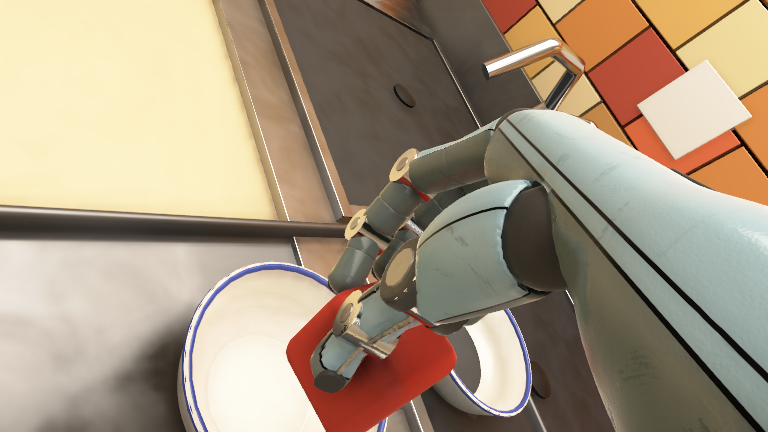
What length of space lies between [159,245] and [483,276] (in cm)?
29.3

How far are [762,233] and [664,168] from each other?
34 millimetres

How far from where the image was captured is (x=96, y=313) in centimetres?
28.8

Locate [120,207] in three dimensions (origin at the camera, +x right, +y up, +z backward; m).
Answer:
(-0.189, 0.006, -0.341)

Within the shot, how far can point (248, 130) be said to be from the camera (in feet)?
1.56

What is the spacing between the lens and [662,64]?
0.82 meters

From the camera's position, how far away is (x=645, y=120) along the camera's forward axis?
32.91 inches

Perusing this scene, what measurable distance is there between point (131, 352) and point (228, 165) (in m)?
0.19

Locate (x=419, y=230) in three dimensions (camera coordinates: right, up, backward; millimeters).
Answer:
(17, -7, -229)

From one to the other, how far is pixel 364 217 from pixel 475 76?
0.82 m

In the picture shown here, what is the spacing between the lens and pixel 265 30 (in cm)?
57.3

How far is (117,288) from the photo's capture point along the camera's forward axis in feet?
1.00

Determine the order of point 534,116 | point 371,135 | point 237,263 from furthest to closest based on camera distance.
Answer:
point 371,135
point 237,263
point 534,116

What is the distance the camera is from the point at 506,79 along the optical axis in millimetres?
904

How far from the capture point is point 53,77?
0.36 m

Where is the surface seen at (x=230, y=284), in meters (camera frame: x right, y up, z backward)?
(-0.098, -0.044, -0.305)

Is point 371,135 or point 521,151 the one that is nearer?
point 521,151

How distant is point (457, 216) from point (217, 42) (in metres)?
0.48

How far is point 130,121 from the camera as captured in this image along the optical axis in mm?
385

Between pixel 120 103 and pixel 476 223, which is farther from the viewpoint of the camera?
pixel 120 103

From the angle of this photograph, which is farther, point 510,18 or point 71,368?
point 510,18

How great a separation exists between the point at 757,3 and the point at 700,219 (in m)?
0.92

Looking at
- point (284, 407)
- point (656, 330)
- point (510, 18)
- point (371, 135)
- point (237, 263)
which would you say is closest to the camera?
point (656, 330)
